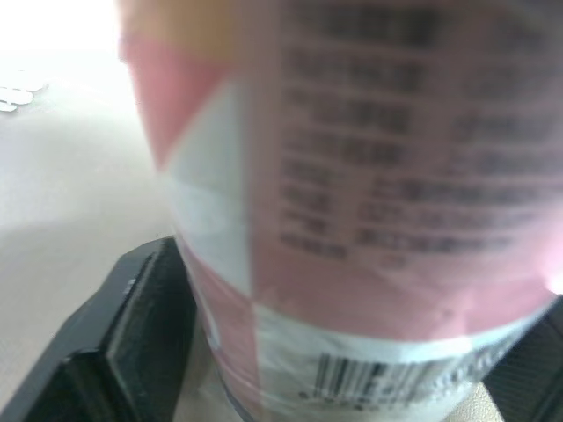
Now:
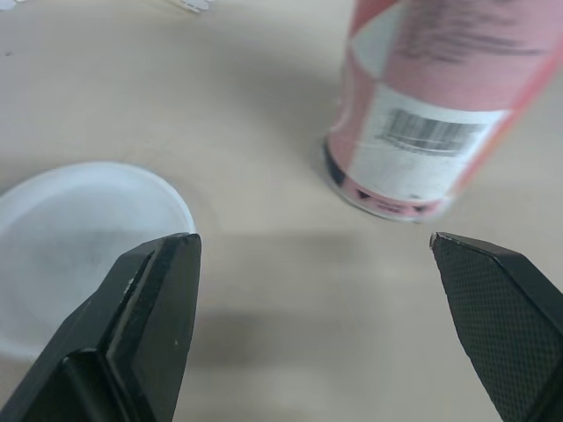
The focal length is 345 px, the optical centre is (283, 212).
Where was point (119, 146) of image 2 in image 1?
out of view
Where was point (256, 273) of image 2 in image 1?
out of view
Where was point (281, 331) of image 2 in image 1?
out of view
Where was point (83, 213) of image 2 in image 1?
out of view
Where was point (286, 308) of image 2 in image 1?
out of view
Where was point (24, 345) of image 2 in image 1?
out of view
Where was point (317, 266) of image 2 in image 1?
out of view
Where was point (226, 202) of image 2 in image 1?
out of view
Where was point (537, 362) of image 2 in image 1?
on the gripper
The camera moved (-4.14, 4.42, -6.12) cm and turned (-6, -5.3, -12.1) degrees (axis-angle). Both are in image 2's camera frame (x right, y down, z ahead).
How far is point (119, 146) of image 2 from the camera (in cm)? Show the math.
Match in image 1: out of view, so can't triangulate
Estimated depth ≈ 14.2 cm
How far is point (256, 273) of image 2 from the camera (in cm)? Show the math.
Match in image 1: out of view, so can't triangulate
Estimated depth ≈ 11.1 cm
